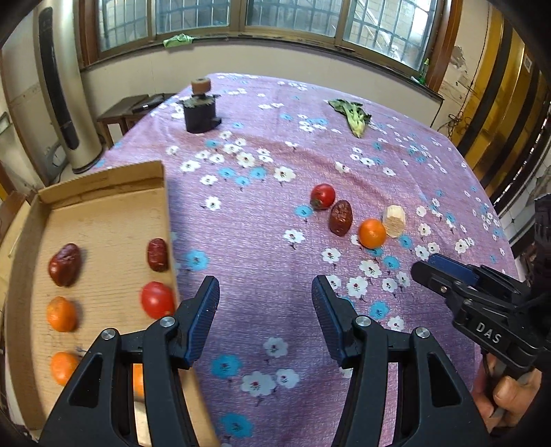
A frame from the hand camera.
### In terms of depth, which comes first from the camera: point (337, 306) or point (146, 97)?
point (337, 306)

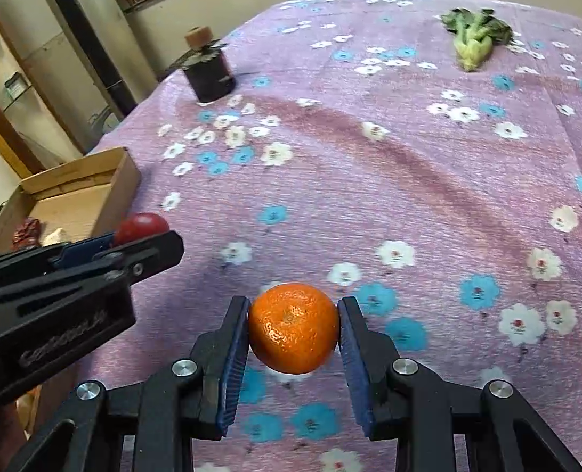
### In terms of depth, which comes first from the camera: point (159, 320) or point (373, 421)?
point (373, 421)

